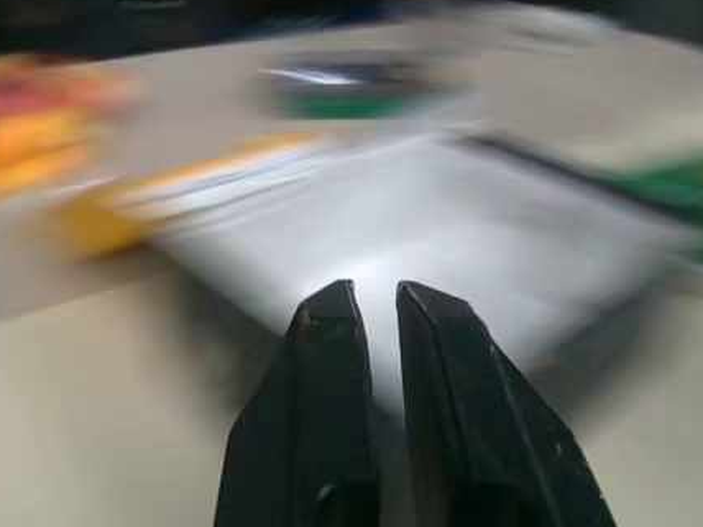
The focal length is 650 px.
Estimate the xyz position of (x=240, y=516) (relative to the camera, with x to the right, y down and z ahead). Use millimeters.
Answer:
(-10, 24, 59)

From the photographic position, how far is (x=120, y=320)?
0.283 meters

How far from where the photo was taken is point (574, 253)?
0.847 feet

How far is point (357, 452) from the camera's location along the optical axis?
6.3 cm

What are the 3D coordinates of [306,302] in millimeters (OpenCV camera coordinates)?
(-6, 5, 87)

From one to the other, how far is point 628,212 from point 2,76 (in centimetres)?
36.9

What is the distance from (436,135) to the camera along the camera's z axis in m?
0.331

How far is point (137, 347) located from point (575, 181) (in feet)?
0.694

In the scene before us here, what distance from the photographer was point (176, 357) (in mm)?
265

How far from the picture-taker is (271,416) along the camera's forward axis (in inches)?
2.69

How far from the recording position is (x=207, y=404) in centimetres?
24.3

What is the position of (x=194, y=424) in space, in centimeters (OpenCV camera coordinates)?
(-5.8, 6.0, 23.5)

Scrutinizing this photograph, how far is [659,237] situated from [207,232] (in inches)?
7.19

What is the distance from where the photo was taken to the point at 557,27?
2.650ft

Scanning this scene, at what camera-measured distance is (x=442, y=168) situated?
1.011ft
